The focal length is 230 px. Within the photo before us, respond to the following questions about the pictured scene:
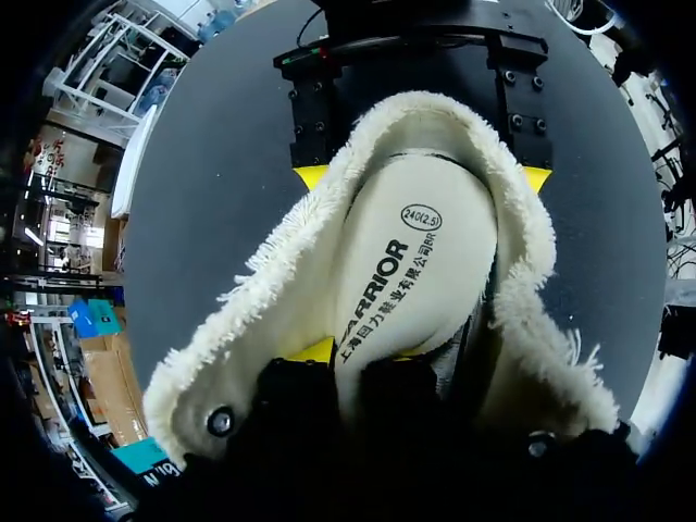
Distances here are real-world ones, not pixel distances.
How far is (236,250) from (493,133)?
0.162 meters

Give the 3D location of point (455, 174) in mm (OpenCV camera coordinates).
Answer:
(45, -35, 87)

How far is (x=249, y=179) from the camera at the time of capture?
0.148m

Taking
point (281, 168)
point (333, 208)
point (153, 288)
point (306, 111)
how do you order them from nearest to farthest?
point (333, 208), point (306, 111), point (281, 168), point (153, 288)

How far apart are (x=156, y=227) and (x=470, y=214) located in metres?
0.299

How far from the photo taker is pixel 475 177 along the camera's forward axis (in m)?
0.086

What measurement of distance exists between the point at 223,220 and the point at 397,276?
13.8 cm

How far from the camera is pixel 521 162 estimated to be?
0.219ft

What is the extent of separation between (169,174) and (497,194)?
0.308 m

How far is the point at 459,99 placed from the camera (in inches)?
4.20

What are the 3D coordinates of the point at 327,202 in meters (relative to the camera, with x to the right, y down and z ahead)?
(-0.007, -0.016, 0.070)

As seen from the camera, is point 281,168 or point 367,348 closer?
point 367,348

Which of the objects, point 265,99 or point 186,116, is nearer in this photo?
point 265,99

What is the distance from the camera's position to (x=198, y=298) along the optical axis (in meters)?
0.159

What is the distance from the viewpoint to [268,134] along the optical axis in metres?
0.148

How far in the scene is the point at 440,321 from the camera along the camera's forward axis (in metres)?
0.077

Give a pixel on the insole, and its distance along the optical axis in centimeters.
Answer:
(419, 262), 8.3 centimeters

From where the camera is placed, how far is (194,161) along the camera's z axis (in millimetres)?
179
